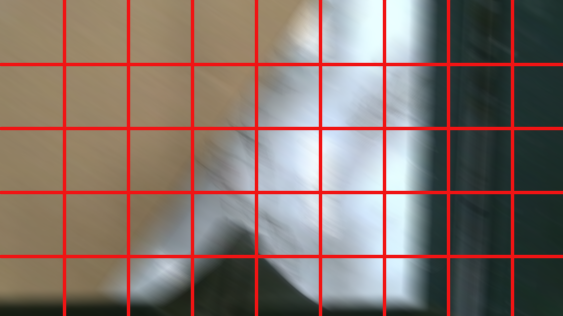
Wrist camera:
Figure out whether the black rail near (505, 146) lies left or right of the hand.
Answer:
I'd say right.
